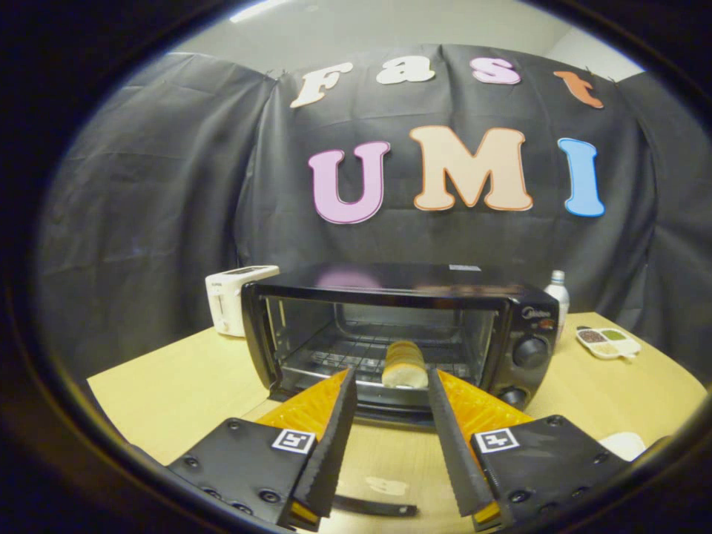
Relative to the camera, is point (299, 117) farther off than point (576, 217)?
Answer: Yes.
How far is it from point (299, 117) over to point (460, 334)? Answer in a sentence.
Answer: They're about 104.9 cm apart.
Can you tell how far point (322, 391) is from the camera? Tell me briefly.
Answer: 11.2 cm.
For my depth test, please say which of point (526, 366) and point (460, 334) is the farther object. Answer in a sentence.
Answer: Point (460, 334) is more distant.
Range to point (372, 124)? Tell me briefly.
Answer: Estimated at 68.8 cm.
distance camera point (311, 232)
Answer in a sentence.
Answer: That's 83.2 cm.
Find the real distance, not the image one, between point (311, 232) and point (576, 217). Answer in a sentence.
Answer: It's about 86.6 cm.
